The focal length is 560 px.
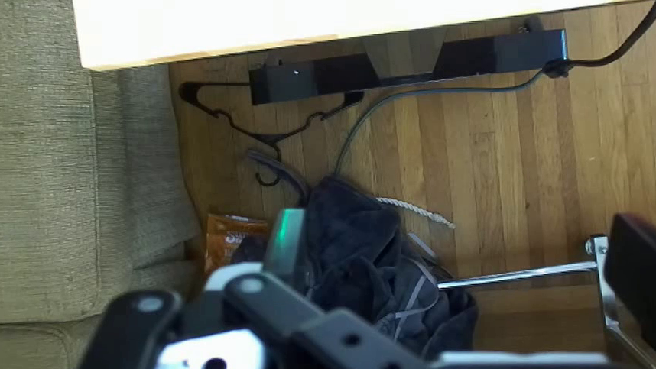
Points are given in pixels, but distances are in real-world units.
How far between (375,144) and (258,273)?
114.6cm

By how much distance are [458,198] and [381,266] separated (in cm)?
24.8

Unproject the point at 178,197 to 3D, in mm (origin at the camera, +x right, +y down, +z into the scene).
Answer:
(-325, 28, 1238)

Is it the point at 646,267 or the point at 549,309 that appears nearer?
the point at 646,267

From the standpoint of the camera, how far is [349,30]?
0.50 m

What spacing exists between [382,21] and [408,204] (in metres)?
0.79

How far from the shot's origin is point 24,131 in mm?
831

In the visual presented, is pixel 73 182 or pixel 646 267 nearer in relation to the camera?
pixel 646 267

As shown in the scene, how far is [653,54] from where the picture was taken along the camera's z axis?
1172mm

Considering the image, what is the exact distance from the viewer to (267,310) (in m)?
0.11

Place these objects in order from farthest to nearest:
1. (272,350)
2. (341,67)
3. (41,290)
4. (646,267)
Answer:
1. (341,67)
2. (41,290)
3. (646,267)
4. (272,350)

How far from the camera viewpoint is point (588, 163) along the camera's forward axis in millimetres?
1206

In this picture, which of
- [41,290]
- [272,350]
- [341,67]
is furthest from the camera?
[341,67]

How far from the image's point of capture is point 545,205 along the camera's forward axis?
1.22m

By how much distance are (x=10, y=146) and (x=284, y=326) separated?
867mm

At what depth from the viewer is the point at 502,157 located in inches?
48.16

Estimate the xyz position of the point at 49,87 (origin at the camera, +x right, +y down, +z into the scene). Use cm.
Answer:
(-40.5, -14.2, 83.3)

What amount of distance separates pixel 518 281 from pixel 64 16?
102.9 centimetres

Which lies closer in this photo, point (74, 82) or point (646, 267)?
point (646, 267)

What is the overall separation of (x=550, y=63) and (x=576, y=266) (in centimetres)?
42.2

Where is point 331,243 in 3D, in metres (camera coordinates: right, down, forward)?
(0.008, 0.123, 1.171)

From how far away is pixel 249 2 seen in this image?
1.649 ft

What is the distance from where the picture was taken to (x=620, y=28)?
1.18 metres
